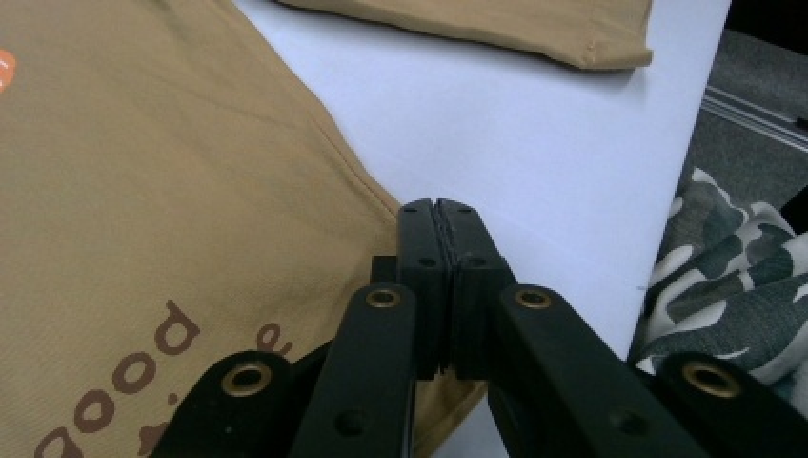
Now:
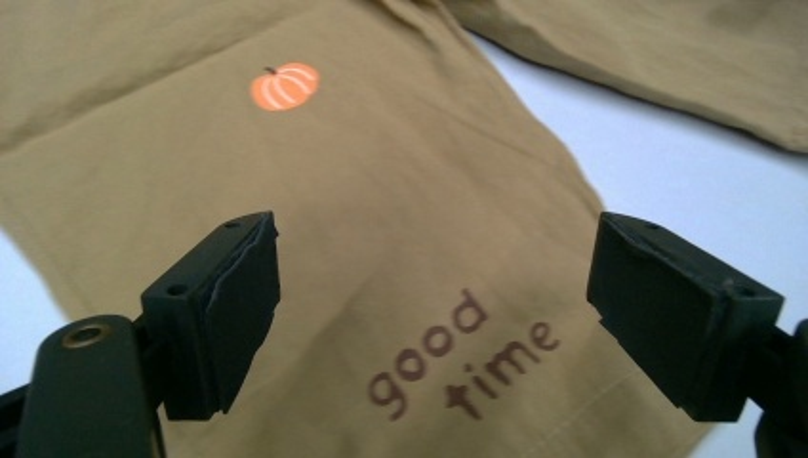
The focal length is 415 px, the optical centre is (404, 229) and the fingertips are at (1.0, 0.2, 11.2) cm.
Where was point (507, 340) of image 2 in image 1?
[223, 355]
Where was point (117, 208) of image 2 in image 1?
out of view
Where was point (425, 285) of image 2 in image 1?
[125, 303]
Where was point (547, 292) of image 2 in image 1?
[280, 286]
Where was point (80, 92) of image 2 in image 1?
out of view
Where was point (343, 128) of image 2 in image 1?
[43, 124]
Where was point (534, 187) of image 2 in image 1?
[278, 159]
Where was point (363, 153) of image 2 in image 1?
[65, 152]
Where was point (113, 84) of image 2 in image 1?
out of view
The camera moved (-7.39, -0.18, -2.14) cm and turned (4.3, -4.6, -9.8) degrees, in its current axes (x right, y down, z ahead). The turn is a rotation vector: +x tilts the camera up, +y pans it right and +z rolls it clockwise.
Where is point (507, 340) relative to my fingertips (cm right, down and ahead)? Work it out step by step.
In image 1: (223, 355)
Lens distortion: small
Without the rotation = (223, 355) rotated by (-4.3, 4.6, 9.8) degrees = (237, 355)
Shift in x = 237 - 507 = -270 px
Pixels from centre = 237 - 404 = -167 px
Depth = (focal length * move right - pixels from centre * move ahead) / shift = (415 * (-7.39) - (-167) * (-2.14)) / (-270) = (-3066.85 - 357.38) / (-270) = -3424.23 / (-270) = 12.7 cm
Right of the camera = (x - centre x) * depth / focal length = (507 - 404) * 12.7 / 415 = 3.2 cm
Down from the camera = (y - centre y) * depth / focal length = (340 - 229) * 12.7 / 415 = 3.4 cm
Offset = (right, down, depth) - fingertips = (3.2, 3.4, 12.7) - (1.0, 0.2, 11.2) = (2.2, 3.2, 1.5) cm
Between the fingers? no
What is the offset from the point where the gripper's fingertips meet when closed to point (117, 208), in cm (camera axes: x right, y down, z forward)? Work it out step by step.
In image 1: out of view, so can't triangulate
Depth by eye ≈ 14.1 cm
Right of the camera = (x - centre x) * depth / focal length = (117 - 404) * 14.1 / 415 = -9.8 cm
Down from the camera = (y - centre y) * depth / focal length = (208 - 229) * 14.1 / 415 = -0.7 cm
Offset = (right, down, depth) - fingertips = (-9.8, -0.7, 14.1) - (1.0, 0.2, 11.2) = (-10.8, -0.9, 2.9) cm
Between the fingers? no
